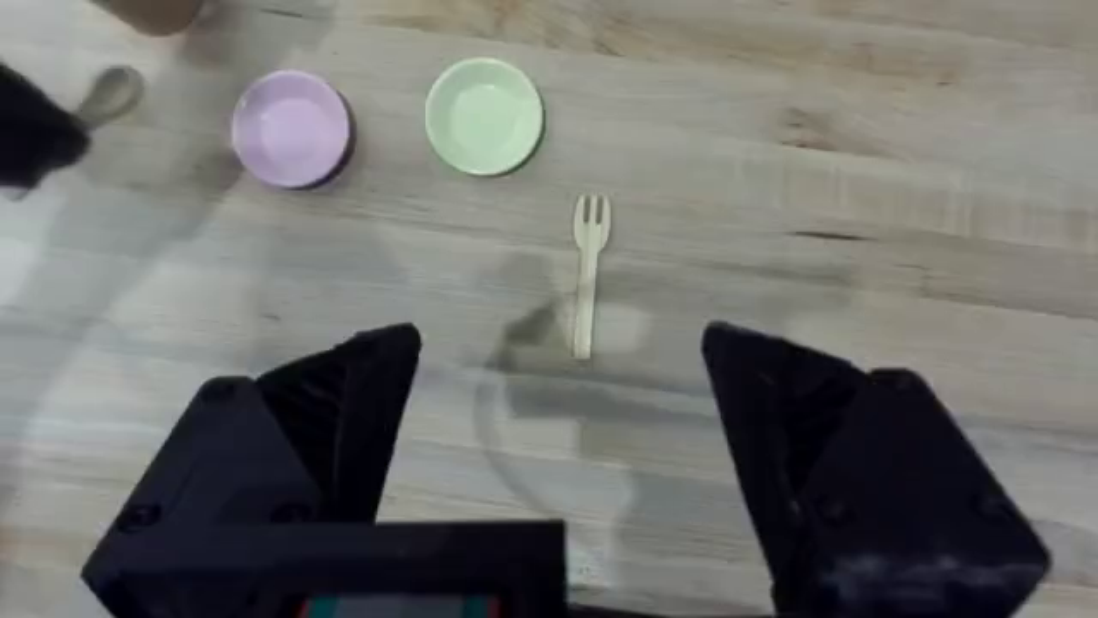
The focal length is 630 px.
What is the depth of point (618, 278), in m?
0.43
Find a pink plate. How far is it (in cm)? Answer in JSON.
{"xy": [294, 127], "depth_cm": 43.0}
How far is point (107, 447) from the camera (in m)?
0.44
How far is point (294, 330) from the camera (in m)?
0.44
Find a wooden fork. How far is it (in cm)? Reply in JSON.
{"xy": [589, 272], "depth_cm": 43.0}
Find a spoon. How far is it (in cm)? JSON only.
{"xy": [112, 95], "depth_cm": 43.6}
